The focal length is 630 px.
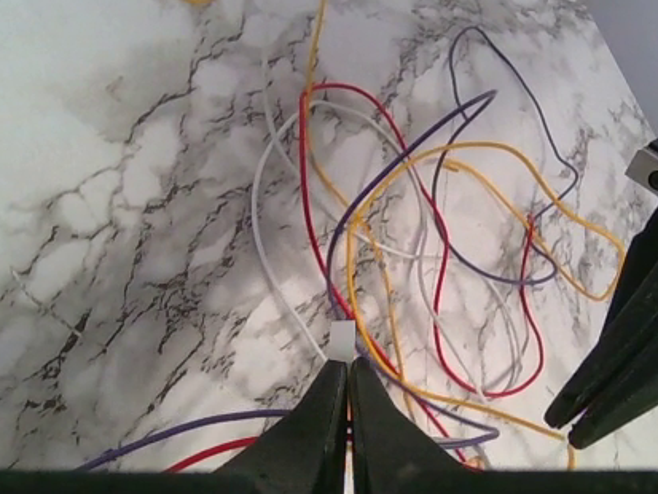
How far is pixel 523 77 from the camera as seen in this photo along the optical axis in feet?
1.37

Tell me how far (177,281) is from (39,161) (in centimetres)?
4.8

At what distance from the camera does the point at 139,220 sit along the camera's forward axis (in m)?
0.18

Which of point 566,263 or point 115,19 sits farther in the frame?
point 566,263

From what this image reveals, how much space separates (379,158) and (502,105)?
142 mm

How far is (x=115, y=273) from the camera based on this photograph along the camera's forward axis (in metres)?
0.17

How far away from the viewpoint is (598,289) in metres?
0.39

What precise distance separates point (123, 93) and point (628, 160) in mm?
449

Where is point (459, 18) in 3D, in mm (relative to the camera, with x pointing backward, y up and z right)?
(-379, 136, 78)

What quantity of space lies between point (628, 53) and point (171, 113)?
1.965 feet

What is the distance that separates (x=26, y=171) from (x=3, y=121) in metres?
0.01

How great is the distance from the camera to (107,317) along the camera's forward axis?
16.5cm

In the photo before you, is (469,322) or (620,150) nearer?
(469,322)

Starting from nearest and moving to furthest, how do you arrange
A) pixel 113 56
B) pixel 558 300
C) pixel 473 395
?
pixel 113 56 < pixel 473 395 < pixel 558 300

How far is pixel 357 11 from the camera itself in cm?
30.2

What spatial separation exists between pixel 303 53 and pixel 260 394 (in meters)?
0.14

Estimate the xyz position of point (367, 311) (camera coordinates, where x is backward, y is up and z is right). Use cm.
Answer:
(-23.3, -2.4, 1.4)

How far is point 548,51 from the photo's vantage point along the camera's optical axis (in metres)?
0.47

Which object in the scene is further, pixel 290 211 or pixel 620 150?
pixel 620 150

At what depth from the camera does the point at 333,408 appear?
0.11 meters

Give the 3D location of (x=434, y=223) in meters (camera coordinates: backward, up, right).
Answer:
(-0.285, 0.010, 0.048)

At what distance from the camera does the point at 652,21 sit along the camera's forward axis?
62.8 centimetres

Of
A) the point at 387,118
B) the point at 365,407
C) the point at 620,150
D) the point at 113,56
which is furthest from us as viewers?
the point at 620,150
